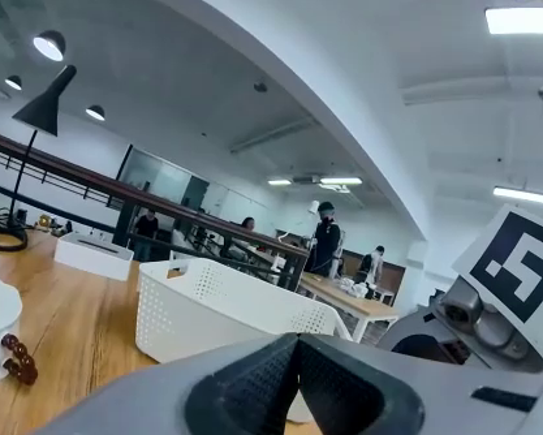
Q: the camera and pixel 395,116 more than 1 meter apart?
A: Yes.
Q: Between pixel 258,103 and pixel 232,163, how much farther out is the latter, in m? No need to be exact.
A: I'd say 2.3 meters.
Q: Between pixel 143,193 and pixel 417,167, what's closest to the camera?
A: Should be pixel 143,193.
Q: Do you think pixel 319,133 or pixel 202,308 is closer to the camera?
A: Pixel 202,308, by the look of it.
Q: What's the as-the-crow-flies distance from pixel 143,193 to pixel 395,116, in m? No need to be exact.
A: Estimated: 2.9 meters.
